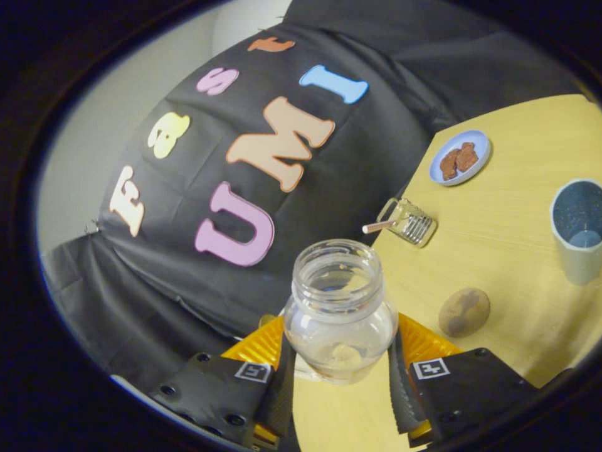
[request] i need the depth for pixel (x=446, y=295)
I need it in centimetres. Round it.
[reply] 24 cm
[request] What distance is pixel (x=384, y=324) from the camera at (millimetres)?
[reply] 88 mm
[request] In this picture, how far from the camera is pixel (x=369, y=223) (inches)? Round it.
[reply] 28 in
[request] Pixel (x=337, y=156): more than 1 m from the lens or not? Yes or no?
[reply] no
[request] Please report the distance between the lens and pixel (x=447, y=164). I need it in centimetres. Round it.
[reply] 42 cm
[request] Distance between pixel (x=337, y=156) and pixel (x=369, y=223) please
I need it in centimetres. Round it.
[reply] 31 cm
